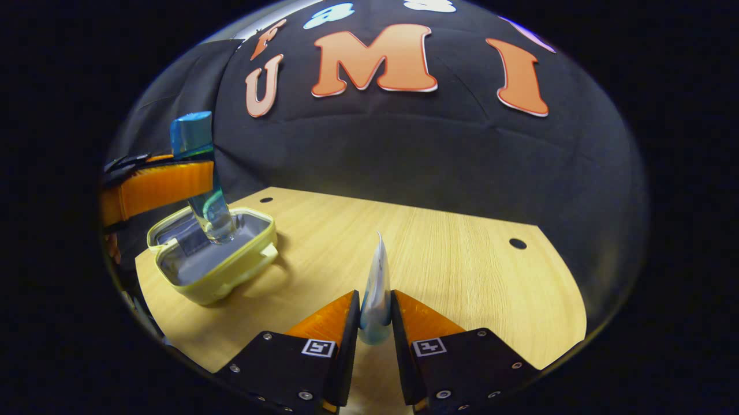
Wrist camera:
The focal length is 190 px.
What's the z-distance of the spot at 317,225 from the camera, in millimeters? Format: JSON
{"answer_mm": 495}
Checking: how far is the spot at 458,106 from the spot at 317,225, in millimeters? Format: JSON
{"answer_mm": 517}
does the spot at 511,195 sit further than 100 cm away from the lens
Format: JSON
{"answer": false}
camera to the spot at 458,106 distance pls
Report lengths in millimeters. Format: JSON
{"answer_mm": 360}
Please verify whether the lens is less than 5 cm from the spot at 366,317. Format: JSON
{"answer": false}
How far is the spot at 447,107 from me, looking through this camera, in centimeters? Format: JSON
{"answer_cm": 37.2}
